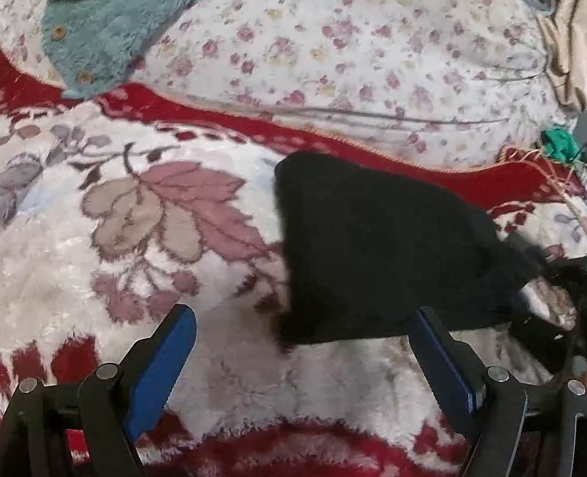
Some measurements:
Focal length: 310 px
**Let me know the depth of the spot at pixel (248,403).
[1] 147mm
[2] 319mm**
1

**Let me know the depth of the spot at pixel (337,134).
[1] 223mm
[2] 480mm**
2

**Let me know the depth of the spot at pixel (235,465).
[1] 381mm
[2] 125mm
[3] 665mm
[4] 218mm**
2

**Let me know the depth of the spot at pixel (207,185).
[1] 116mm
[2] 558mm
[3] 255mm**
3

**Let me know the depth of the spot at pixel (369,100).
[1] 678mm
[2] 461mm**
2

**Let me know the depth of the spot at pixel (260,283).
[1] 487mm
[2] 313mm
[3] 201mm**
3

